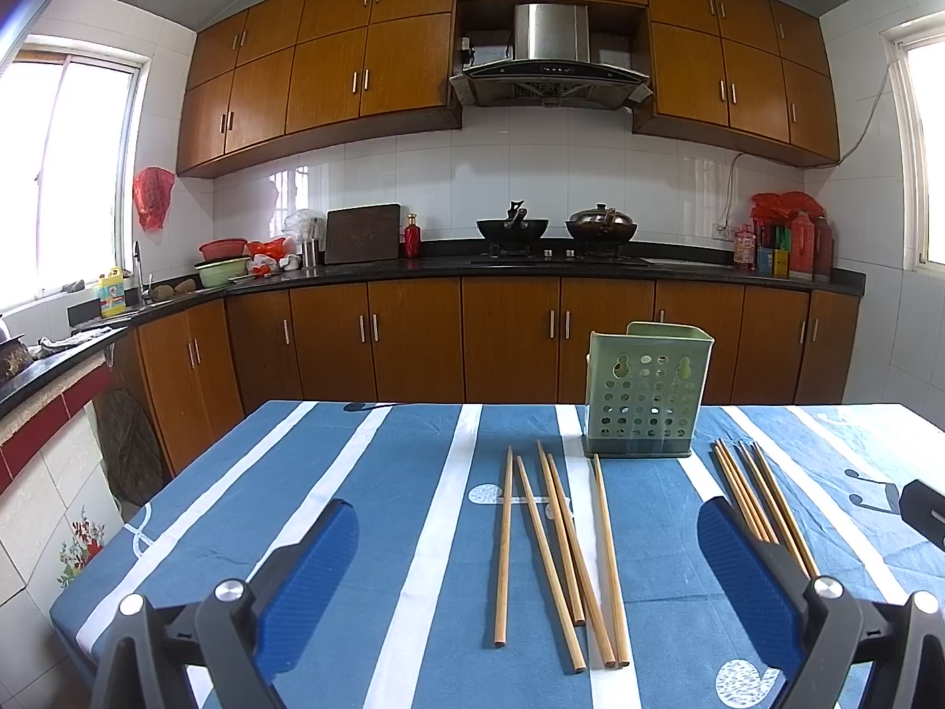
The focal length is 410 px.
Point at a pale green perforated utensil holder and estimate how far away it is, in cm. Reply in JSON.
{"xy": [644, 374], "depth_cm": 40.8}
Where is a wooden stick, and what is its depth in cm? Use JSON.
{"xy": [532, 507], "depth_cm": 35.4}
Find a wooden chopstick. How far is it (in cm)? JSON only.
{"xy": [622, 649], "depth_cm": 21.0}
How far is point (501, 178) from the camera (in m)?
1.831
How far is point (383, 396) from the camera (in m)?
1.618
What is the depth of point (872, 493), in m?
0.337
